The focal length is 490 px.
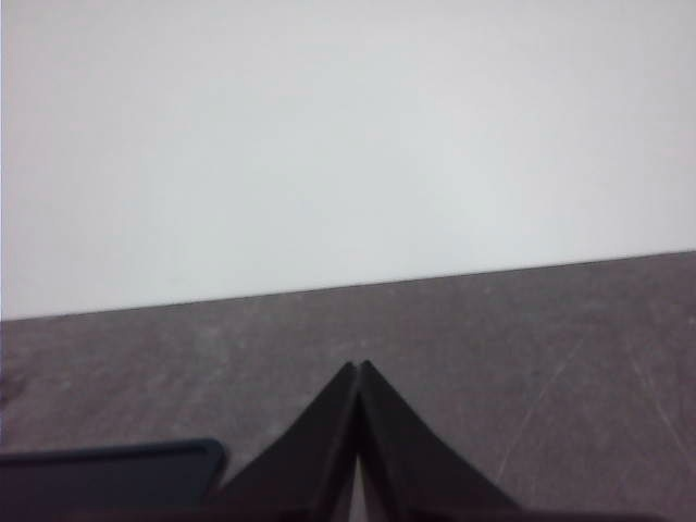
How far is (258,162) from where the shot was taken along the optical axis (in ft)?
2.313

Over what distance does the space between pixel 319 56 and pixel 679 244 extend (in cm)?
58.2

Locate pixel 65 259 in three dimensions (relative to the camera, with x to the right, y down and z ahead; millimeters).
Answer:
(-451, 0, 765)

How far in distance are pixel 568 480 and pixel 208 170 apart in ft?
1.929

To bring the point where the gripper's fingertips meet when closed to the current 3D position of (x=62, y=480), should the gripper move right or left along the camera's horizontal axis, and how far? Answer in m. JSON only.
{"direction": "left", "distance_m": 0.245}

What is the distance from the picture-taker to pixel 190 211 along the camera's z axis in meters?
0.733

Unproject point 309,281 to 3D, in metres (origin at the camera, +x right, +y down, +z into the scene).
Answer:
(-0.074, 0.034, 0.765)

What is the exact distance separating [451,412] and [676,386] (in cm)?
20.0

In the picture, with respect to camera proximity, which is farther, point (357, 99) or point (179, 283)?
point (179, 283)

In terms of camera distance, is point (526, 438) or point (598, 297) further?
point (598, 297)

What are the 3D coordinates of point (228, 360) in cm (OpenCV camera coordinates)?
(-15.0, 11.9, 57.8)

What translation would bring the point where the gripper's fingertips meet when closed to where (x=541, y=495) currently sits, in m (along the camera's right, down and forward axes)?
(0.126, 0.133, 0.217)

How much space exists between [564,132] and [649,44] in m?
0.146

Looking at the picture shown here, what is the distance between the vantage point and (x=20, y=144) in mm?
708

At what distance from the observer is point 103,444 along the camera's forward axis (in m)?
0.452

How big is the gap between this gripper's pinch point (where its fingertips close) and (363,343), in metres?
0.461

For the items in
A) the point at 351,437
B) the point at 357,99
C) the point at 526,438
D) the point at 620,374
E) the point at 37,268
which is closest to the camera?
the point at 351,437

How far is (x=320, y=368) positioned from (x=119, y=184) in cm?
42.7

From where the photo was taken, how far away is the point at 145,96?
679 millimetres

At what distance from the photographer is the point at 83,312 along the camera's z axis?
2.589ft

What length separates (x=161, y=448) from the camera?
42.3 cm

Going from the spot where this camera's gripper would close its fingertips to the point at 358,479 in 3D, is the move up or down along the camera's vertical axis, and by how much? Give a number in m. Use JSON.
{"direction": "down", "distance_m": 0.133}

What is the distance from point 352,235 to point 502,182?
0.230 meters

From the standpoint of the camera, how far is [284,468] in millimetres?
76

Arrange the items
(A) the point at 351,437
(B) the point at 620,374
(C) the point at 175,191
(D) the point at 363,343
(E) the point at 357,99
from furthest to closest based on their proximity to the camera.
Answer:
1. (C) the point at 175,191
2. (E) the point at 357,99
3. (D) the point at 363,343
4. (B) the point at 620,374
5. (A) the point at 351,437

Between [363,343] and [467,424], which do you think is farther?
[363,343]

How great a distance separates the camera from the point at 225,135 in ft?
2.276
